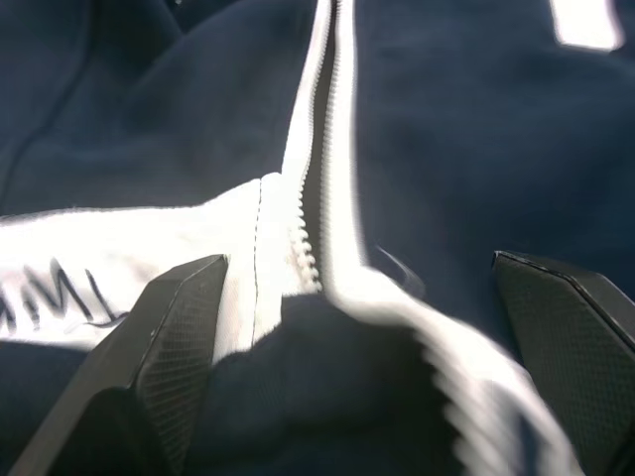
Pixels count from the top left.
[request] Does the point at (361, 219) sit beyond the 1.9 inches mark from the camera?
[reply] yes
[request] How far do you reckon the point at (361, 219) is from the point at (179, 444), in inches?
[reply] 2.6 inches
[request] From the point at (353, 345), how far is the point at (378, 169), in inches?
[reply] 2.0 inches
